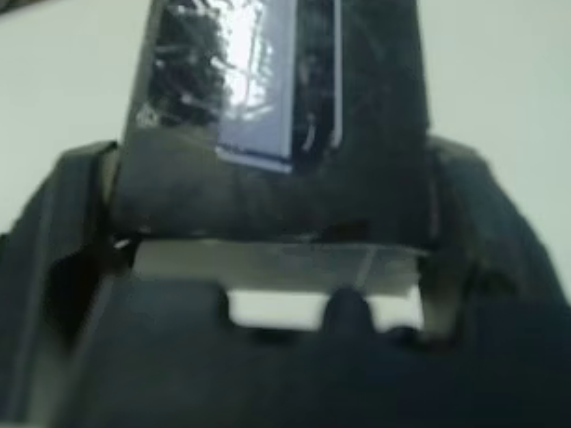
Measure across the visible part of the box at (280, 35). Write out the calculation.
Physical size ~ 5.1 cm
Edge pixels: (148, 31), (419, 40)
Size in pixels = sqrt((419 - 148)**2 + (40 - 31)**2) = 271 px
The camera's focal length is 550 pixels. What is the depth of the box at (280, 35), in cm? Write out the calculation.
Depth = focal length * physical size / size in pixels = 550 * 5.1 / 271 = 10.4 cm
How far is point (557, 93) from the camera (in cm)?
30.8
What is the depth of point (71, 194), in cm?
8.5
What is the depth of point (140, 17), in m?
0.525
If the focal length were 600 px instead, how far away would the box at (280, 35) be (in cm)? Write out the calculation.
Depth = focal length * physical size / size in pixels = 600 * 5.1 / 271 = 11.3 cm
